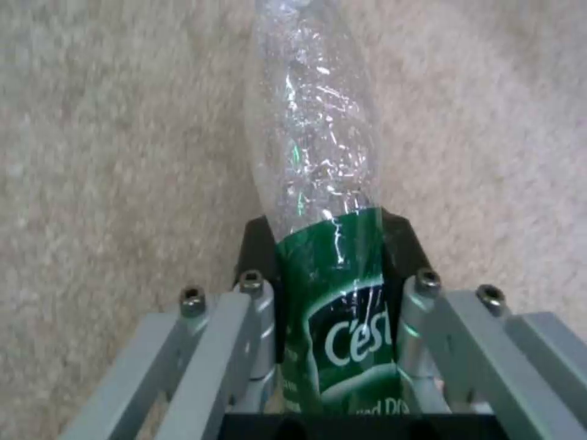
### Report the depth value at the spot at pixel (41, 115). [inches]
4.7 in

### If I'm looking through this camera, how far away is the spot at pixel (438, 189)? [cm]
18.6 cm

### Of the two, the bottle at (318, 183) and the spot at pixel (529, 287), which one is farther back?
The spot at pixel (529, 287)

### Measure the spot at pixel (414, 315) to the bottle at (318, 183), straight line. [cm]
4.5 cm

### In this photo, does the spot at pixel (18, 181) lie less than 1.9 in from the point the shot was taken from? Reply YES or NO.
NO

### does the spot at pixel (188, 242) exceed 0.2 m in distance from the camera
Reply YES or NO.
NO

